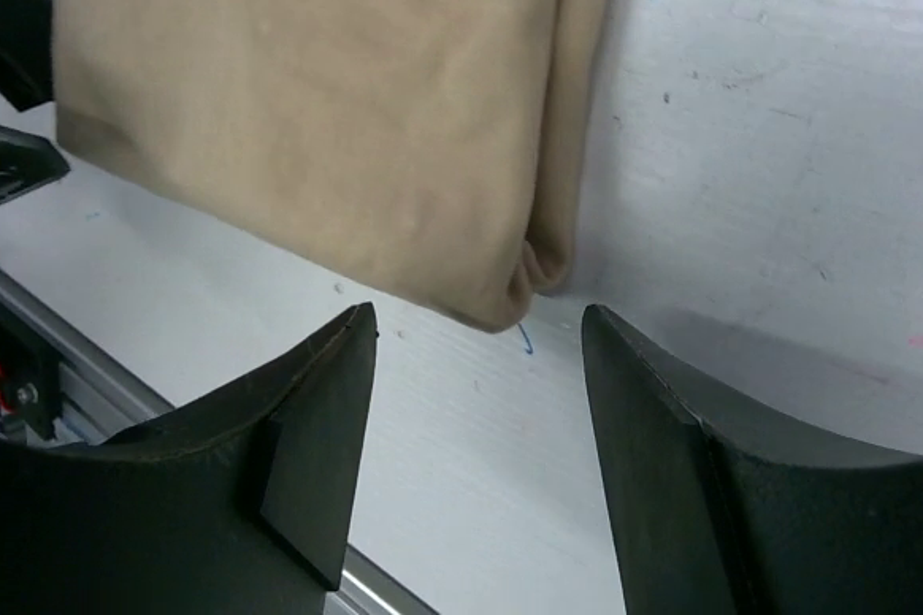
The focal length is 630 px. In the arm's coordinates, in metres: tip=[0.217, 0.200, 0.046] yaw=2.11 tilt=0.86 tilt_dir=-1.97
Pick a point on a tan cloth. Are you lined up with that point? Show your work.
Tan cloth: pixel (332, 51)
Where the gripper would land if it went straight down: (519, 299)
Error right in the picture ≈ -0.060 m
Error up in the picture ≈ 0.065 m
Picture right, in the arm's axes = (cos(yaw), sin(yaw)) = (cos(2.11), sin(2.11)) = (-0.513, 0.858)
Picture up, in the arm's axes = (-sin(yaw), cos(yaw)) = (-0.858, -0.513)
Move = error right · picture right + error up · picture up = -0.060 · (-0.513, 0.858) + 0.065 · (-0.858, -0.513) = (-0.025, -0.085) m
New position = tip + move = (0.217, 0.200) + (-0.025, -0.085) = (0.192, 0.115) m
Length of the move = √((-0.025)² + (-0.085)²) = 0.089 m
Lined up (within 0.02 m)? 0.089 ≥ 0.02, so no
